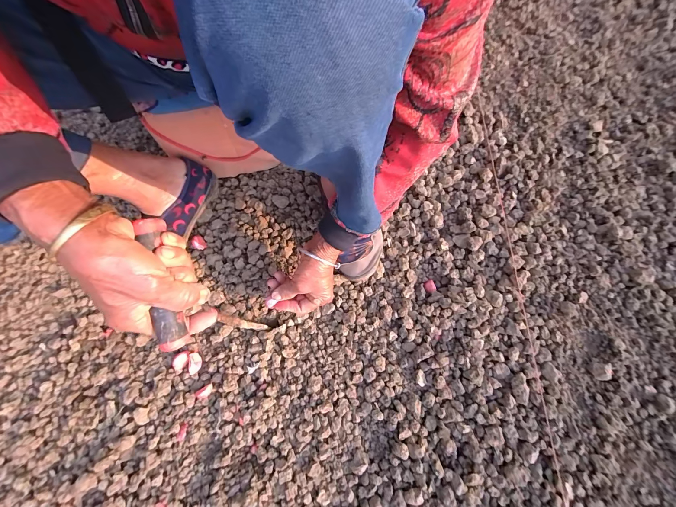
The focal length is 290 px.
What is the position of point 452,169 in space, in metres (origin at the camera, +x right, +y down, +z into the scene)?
(0.222, -0.162, 0.560)

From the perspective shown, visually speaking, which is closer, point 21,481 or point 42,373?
point 21,481

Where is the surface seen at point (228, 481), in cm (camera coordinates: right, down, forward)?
(-15.4, 32.2, 40.8)

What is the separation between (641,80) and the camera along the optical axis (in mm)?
639

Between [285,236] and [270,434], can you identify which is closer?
[270,434]

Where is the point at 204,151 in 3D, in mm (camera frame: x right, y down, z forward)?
(-227, -174, 491)

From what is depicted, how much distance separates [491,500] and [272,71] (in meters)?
0.56

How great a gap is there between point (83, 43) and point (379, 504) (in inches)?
26.31

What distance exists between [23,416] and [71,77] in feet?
1.63

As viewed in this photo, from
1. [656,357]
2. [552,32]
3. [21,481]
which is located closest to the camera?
[21,481]

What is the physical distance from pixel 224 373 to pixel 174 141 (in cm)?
38.0

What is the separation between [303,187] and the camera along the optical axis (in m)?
0.57

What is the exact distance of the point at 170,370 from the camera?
46.5 cm

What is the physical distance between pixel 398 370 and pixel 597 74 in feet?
2.56

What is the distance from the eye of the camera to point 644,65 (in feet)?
2.19

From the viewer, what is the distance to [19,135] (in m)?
0.20

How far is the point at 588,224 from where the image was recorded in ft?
1.77

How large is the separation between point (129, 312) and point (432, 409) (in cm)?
42.0

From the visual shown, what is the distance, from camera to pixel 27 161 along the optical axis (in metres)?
0.20

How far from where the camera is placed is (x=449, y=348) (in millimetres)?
466

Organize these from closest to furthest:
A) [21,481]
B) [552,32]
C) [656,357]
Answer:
1. [21,481]
2. [656,357]
3. [552,32]

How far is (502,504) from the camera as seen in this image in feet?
1.31

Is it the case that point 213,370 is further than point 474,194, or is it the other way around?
point 474,194
